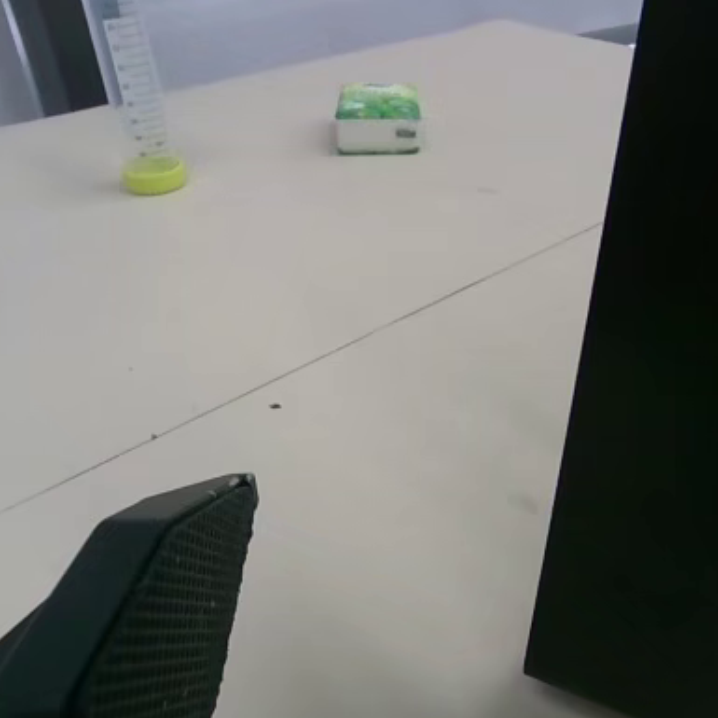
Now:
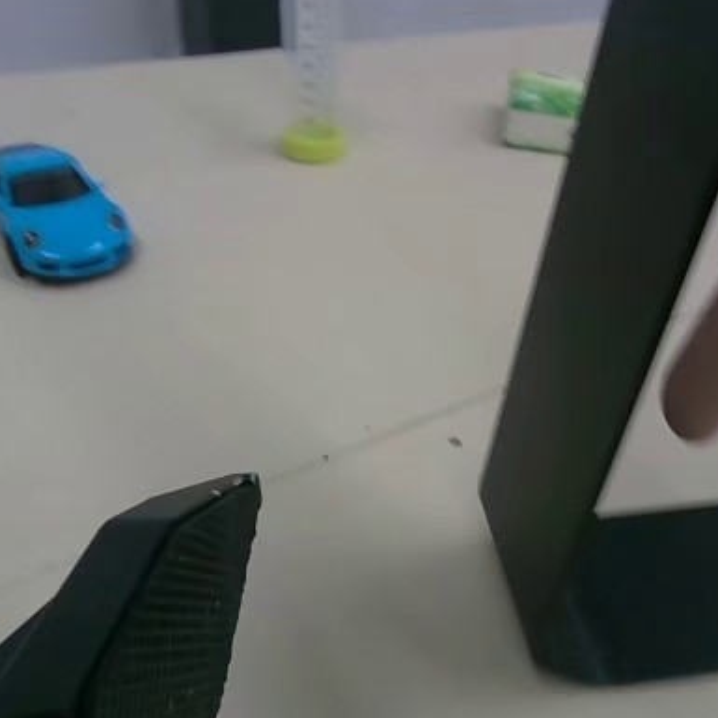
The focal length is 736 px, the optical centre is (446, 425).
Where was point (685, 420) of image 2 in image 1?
moved
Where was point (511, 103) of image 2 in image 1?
[338, 114]
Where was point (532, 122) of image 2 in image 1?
[360, 128]
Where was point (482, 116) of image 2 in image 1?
[318, 131]
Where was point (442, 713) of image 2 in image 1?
[250, 623]
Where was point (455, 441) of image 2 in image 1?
[276, 405]
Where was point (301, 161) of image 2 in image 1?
[142, 194]
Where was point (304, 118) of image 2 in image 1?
[138, 153]
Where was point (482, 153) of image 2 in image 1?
[317, 164]
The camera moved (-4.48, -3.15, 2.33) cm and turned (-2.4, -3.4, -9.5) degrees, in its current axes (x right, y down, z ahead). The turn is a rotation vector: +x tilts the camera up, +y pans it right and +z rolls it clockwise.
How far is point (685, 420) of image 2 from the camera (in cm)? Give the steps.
Same point in image 1: it moved, so can't triangulate
Estimated depth ≈ 14.6 cm
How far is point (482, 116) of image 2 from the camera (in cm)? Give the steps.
Same point in image 1: (318, 131)
Lens distortion: small
Without the rotation = (318, 131) rotated by (2.4, 3.4, 9.5) degrees = (414, 83)
Parallax in x = 414 − 482 = -68 px
Pixels from centre = 414 − 446 = -32 px
Depth = (focal length × move right − pixels from centre × move ahead) ÷ parallax = (736 × (-4.48) − (-32) × 2.33) ÷ (-68) = (-3297.28 − (-74.56)) ÷ (-68) = -3222.72 ÷ (-68) = 47.4 cm
